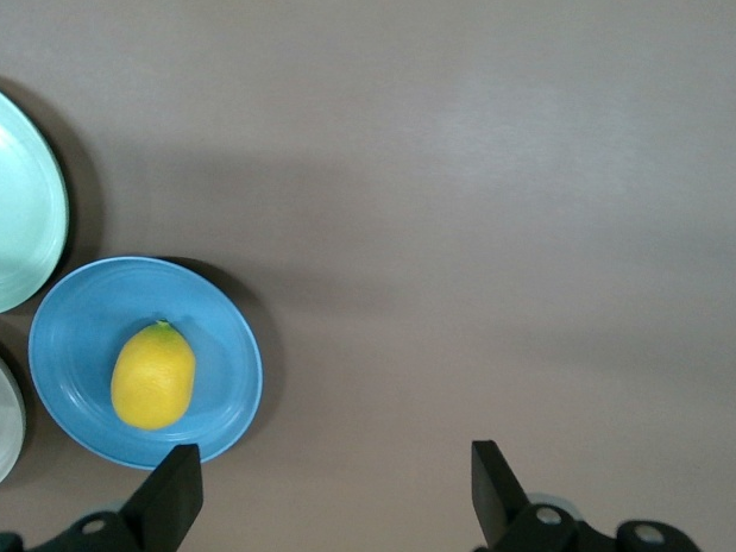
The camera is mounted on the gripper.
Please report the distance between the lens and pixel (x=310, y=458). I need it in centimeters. 43.6 centimeters.
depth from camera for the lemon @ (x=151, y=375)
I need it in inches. 13.7 inches.
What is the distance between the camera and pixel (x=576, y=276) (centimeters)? 38.8 centimeters.
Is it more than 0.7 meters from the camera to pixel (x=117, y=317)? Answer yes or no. No.
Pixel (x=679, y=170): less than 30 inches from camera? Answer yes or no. Yes.
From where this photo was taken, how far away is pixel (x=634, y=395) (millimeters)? 414 millimeters.
